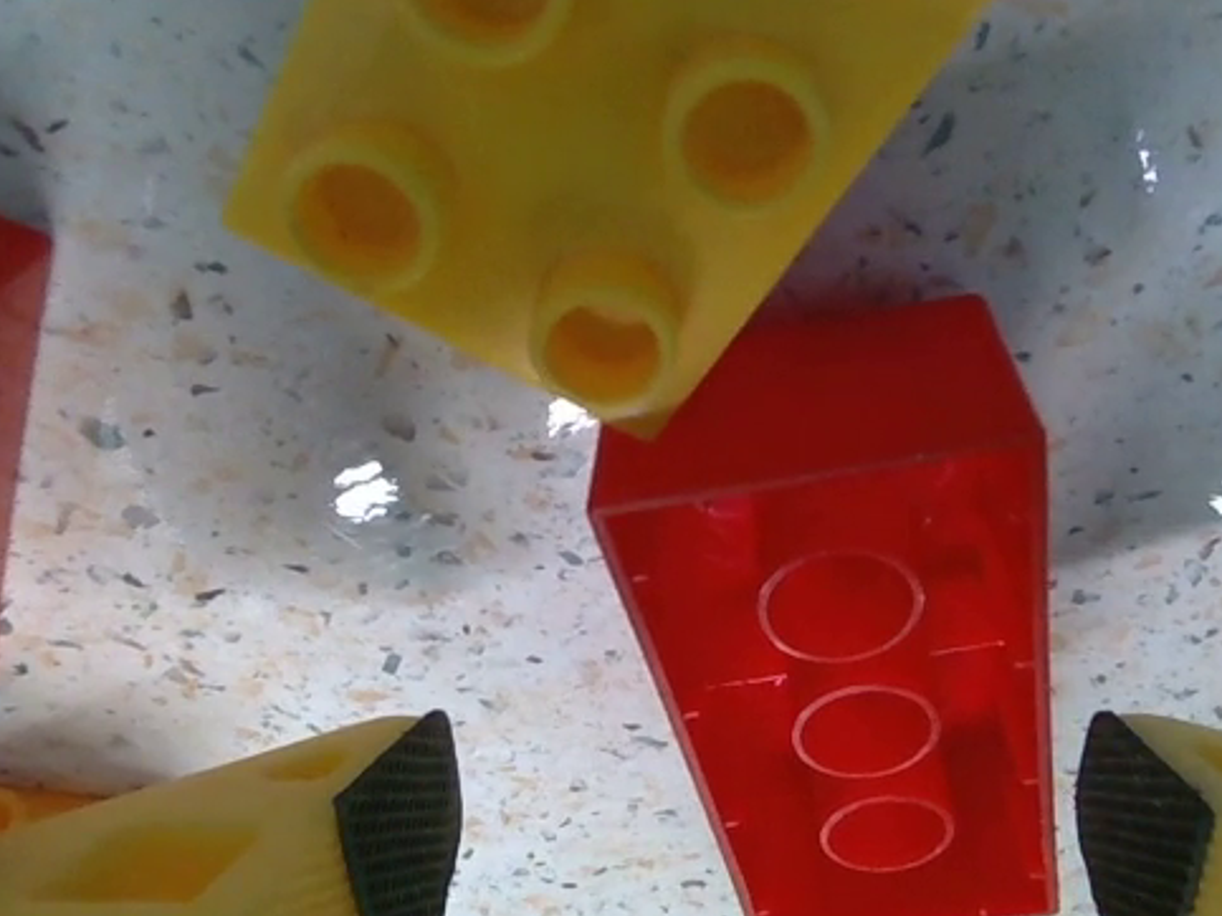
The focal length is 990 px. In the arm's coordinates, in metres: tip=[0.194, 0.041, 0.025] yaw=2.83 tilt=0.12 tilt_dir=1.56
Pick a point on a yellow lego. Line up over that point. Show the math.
Yellow lego: pixel (674, 36)
Where the gripper would land: (767, 765)
Error right in the picture ≈ -0.005 m
Error up in the picture ≈ 0.067 m
Picture right, in the arm's axes = (cos(yaw), sin(yaw)) = (cos(2.83), sin(2.83)) = (-0.952, 0.307)
Picture up, in the arm's axes = (-sin(yaw), cos(yaw)) = (-0.307, -0.952)
Move = error right · picture right + error up · picture up = -0.005 · (-0.952, 0.307) + 0.067 · (-0.307, -0.952) = (-0.016, -0.065) m
Goal = tip + move = (0.194, 0.041) + (-0.016, -0.065) = (0.178, -0.024) m
Length of the move = √((-0.016)² + (-0.065)²) = 0.067 m
Lined up before the move (within 0.02 m)? 0.067 ≥ 0.02, so no
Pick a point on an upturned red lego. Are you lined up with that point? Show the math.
Upturned red lego: pixel (838, 613)
Where the gripper would land: (767, 765)
Error right in the picture ≈ 0.006 m
Error up in the picture ≈ 0.022 m
Picture right, in the arm's axes = (cos(yaw), sin(yaw)) = (cos(2.83), sin(2.83)) = (-0.952, 0.307)
Picture up, in the arm's axes = (-sin(yaw), cos(yaw)) = (-0.307, -0.952)
Move = error right · picture right + error up · picture up = 0.006 · (-0.952, 0.307) + 0.022 · (-0.307, -0.952) = (-0.012, -0.019) m
Goal = tip + move = (0.194, 0.041) + (-0.012, -0.019) = (0.182, 0.022) m
Length of the move = √((-0.012)² + (-0.019)²) = 0.022 m
Lined up (within 0.02 m)? 0.022 ≥ 0.02, so no
